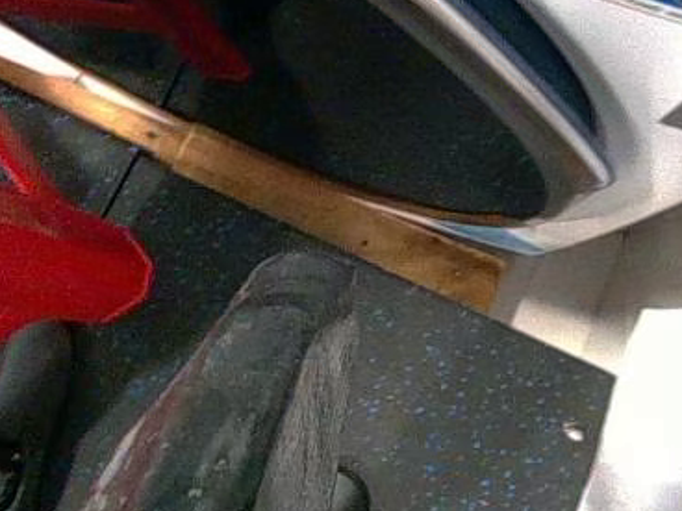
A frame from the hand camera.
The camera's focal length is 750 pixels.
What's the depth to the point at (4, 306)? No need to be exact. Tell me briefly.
About 51 centimetres from the camera.
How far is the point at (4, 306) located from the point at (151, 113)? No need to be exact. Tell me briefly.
About 25 centimetres.
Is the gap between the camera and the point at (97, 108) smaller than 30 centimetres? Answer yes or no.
no
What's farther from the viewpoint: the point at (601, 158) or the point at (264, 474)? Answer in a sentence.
My answer is the point at (601, 158).
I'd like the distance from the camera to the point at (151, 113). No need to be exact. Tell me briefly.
69 centimetres or so.
